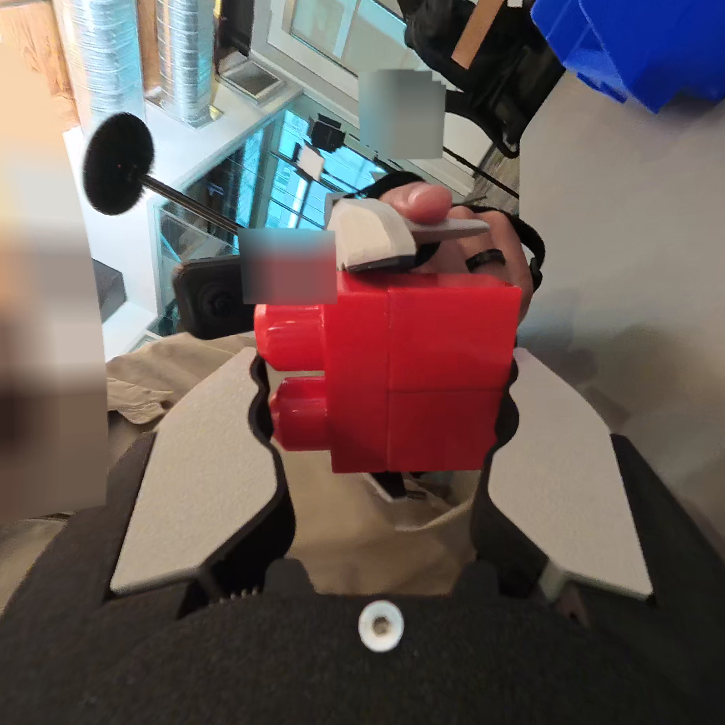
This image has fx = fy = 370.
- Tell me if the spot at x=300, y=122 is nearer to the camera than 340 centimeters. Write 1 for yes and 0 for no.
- 0
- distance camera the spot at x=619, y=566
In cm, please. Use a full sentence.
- The spot at x=619, y=566 lies at roughly 5.6 centimeters from the camera.
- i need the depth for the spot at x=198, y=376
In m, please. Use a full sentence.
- The spot at x=198, y=376 lies at roughly 0.439 meters from the camera.
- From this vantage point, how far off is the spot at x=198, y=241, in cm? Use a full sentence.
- From where the picture was taken, the spot at x=198, y=241 is about 417.8 centimeters away.
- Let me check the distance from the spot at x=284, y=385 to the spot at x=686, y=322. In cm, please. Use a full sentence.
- The spot at x=284, y=385 and the spot at x=686, y=322 sit about 17.7 centimeters from each other.
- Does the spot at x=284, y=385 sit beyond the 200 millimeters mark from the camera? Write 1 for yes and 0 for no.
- 0
